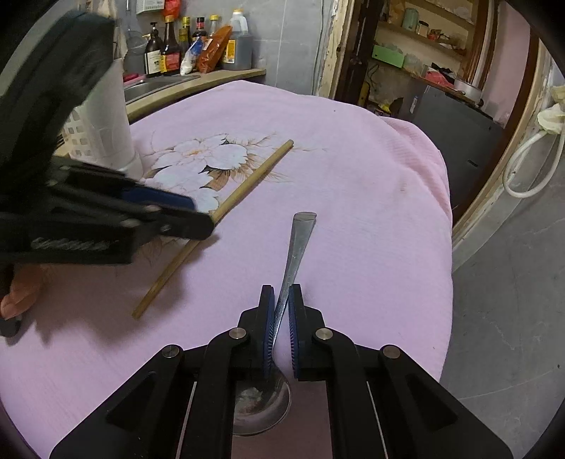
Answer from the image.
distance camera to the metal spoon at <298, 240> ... 6.1 in
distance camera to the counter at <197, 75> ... 19.8 in
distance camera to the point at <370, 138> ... 10.6 in
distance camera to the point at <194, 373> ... 2.4 in
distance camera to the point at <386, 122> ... 11.9 in
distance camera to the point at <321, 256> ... 5.8 in
